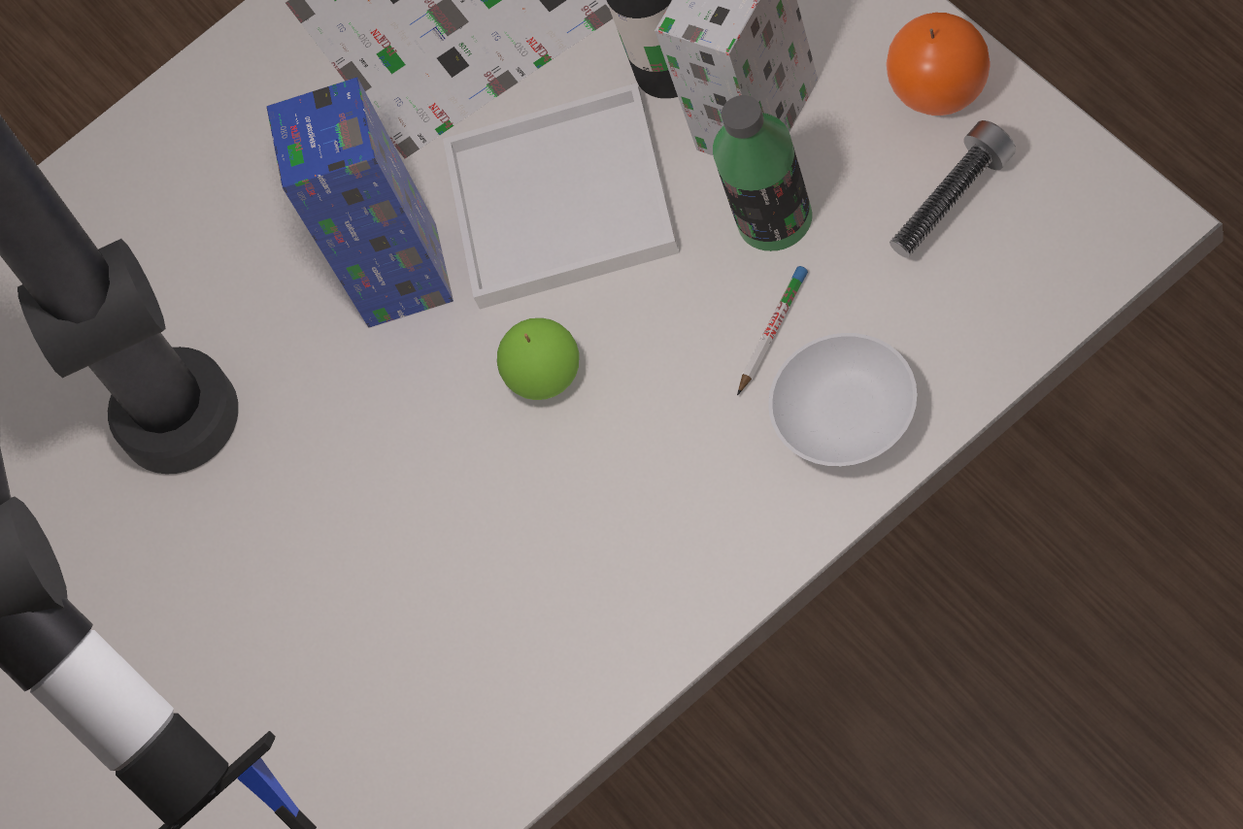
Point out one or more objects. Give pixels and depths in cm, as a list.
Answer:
- tray (559,196): 219.1 cm
- bottle (761,176): 203.3 cm

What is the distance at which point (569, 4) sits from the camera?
2280 millimetres

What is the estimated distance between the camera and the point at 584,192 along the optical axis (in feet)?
7.177

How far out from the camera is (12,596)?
1657mm

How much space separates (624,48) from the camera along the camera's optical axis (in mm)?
2178

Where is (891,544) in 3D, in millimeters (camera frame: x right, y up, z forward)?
(279, -134, 2786)

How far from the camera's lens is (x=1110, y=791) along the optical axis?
262.0cm

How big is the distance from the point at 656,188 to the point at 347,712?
48.5cm

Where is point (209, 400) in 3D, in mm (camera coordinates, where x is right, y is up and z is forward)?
(-327, 11, 2136)

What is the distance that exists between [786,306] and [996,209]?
182 mm

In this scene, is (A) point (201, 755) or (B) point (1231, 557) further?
(B) point (1231, 557)

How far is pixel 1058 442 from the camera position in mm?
2798

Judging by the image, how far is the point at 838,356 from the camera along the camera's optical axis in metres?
2.060

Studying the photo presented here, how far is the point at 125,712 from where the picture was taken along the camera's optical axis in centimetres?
168.4

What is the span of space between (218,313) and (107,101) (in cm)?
113.1

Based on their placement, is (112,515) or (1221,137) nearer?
(112,515)

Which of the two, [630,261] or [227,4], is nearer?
[630,261]

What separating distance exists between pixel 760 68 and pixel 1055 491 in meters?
0.849
